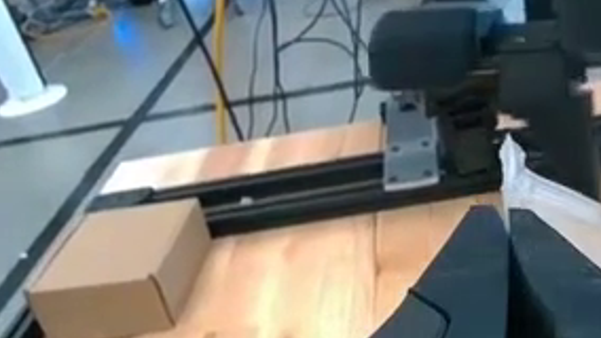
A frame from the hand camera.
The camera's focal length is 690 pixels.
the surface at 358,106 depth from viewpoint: 256.1cm
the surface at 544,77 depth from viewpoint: 20.9cm
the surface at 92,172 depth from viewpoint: 262.9cm
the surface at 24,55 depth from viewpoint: 329.8cm
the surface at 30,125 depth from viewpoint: 318.8cm
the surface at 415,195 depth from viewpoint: 60.8cm
